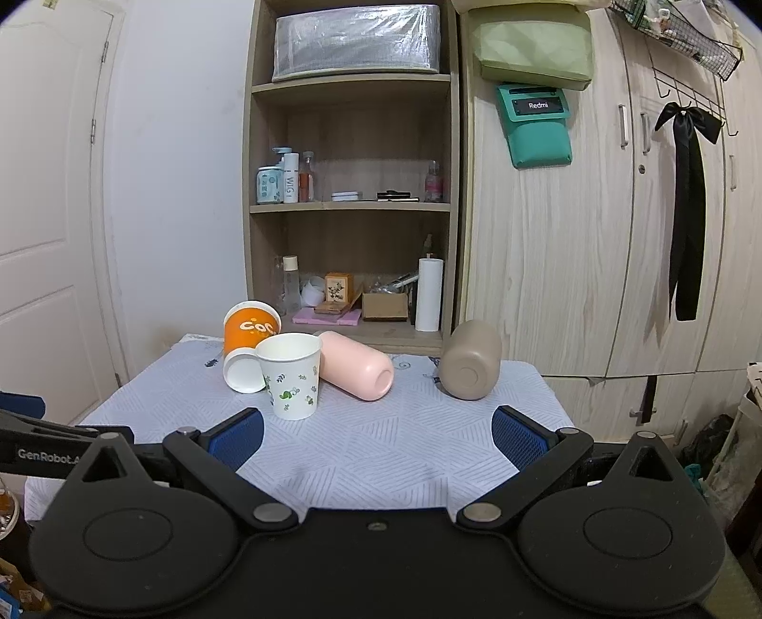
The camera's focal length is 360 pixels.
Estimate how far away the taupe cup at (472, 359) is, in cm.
43.8
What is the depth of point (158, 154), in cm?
105.3
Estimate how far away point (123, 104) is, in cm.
96.5
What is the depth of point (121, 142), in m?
1.028
